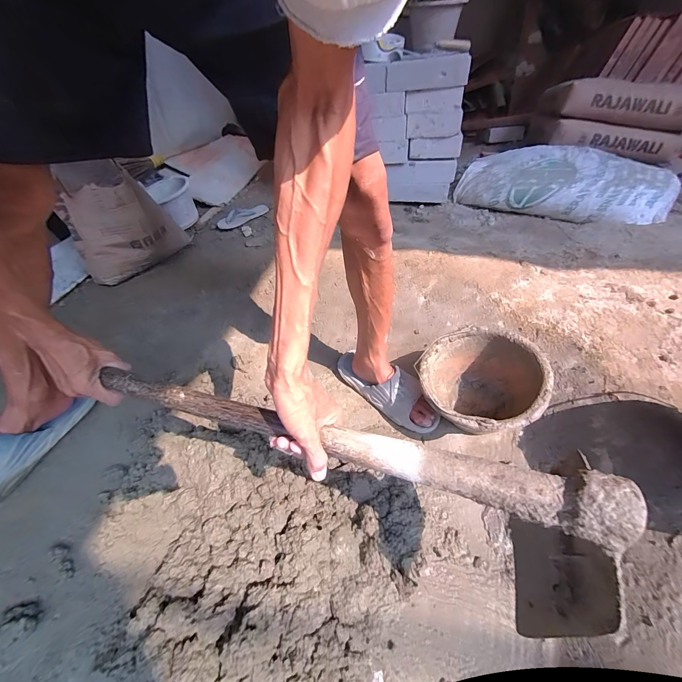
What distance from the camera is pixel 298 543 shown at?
0.51 meters

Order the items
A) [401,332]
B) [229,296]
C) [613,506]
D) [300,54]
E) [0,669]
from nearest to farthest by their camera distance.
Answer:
1. [300,54]
2. [613,506]
3. [0,669]
4. [401,332]
5. [229,296]

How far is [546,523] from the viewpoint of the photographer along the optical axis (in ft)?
0.94

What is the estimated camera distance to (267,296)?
1.01 meters

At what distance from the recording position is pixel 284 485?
0.59 m

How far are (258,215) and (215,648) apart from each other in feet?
4.96

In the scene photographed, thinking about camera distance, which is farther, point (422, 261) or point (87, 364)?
point (422, 261)

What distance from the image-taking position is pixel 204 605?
0.45 meters

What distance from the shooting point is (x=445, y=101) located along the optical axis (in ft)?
3.63

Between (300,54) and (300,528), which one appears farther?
(300,528)

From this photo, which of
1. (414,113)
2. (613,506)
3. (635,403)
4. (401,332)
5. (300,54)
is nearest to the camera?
(300,54)

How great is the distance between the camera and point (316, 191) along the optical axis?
295mm

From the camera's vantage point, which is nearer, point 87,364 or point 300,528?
point 87,364

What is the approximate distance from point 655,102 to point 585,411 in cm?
159.1

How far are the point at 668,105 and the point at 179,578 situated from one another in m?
2.38

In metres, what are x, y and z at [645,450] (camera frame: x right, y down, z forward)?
(0.595, 0.215, 0.590)

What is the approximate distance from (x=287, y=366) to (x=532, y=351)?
571mm

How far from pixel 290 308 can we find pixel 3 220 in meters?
0.43

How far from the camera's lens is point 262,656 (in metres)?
0.42

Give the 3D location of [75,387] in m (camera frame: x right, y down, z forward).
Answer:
(-0.402, 0.071, 0.457)

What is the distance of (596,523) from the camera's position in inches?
10.42

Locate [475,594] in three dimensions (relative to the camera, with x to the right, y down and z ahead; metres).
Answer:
(0.238, 0.448, 0.532)

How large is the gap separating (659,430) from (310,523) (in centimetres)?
71.0
